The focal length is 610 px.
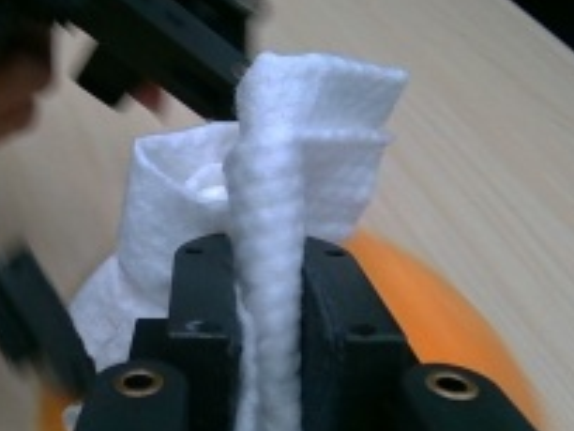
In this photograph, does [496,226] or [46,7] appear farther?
[496,226]

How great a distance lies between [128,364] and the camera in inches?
2.68

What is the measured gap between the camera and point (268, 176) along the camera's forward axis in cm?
8.8

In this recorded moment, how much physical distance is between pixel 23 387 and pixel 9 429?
0.016 m

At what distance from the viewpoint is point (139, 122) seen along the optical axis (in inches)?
12.76

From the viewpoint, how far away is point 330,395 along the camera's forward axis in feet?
0.239

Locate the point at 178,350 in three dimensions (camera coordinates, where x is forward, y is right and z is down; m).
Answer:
(0.070, -0.013, 0.016)

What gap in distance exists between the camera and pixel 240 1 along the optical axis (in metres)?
0.161

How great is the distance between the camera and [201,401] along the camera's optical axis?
0.071m

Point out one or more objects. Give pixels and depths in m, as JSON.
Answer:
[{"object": "folded white wipe", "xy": [291, 184], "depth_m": 0.089}]

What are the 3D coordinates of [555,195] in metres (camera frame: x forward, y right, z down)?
(0.411, 0.165, -0.012)

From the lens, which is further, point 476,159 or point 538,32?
point 538,32

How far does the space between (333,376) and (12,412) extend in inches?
6.63

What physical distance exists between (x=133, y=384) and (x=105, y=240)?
0.208 meters

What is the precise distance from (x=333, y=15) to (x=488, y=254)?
0.232 m

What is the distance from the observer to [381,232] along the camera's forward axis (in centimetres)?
33.0

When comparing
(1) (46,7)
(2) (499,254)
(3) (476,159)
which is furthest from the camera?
(3) (476,159)

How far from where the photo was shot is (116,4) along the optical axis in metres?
0.143
